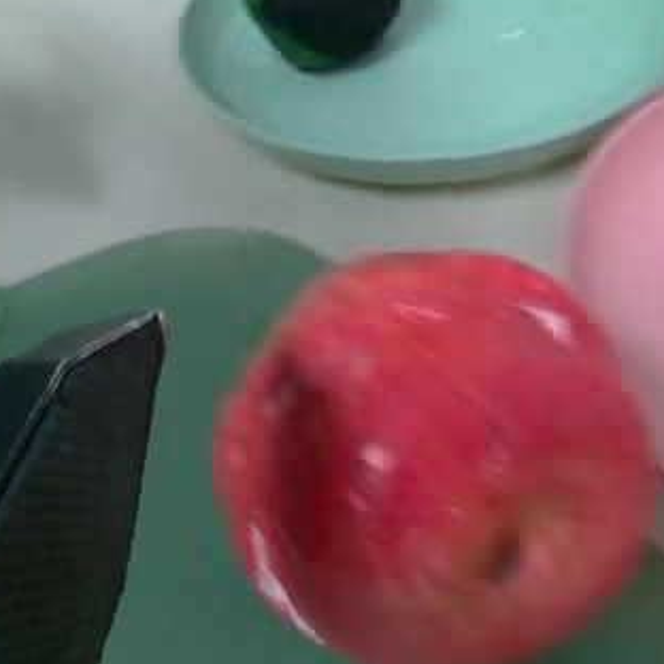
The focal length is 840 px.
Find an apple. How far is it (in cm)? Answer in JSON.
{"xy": [433, 465], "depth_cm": 10.4}
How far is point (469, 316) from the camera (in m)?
0.12
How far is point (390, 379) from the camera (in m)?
0.11
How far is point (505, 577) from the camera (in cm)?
10.7
